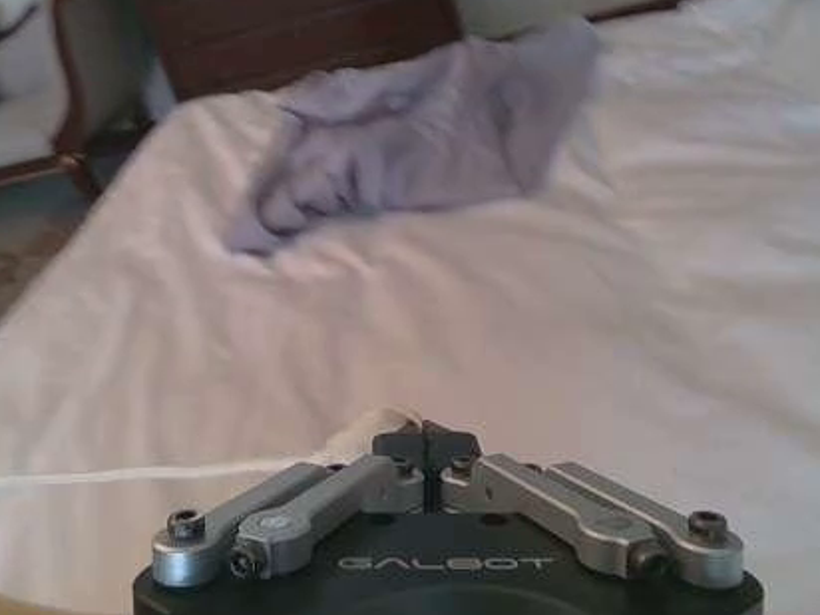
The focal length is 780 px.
Actual length of the grey-blue garment at [458, 126], please. 0.484 metres
